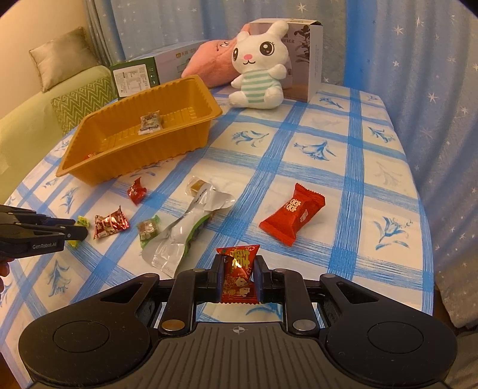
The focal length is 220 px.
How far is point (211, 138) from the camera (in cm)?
36.2
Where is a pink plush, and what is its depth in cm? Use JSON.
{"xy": [208, 65], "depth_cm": 46.1}
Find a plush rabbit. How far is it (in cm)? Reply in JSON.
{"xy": [260, 69], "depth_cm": 36.0}
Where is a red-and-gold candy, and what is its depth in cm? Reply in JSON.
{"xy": [239, 275], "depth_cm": 13.3}
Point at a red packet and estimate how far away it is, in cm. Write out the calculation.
Pixel: (294, 214)
Edges: (273, 237), (311, 190)
Size in pixels = sqrt((311 - 273)^2 + (237 - 190)^2) = 60 px
Real size: about 6.4 cm
Distance from the camera = focal length * real size / size in pixels = 220 * 6.4 / 60 = 23.5 cm
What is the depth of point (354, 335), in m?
0.049
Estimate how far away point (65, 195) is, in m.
0.317
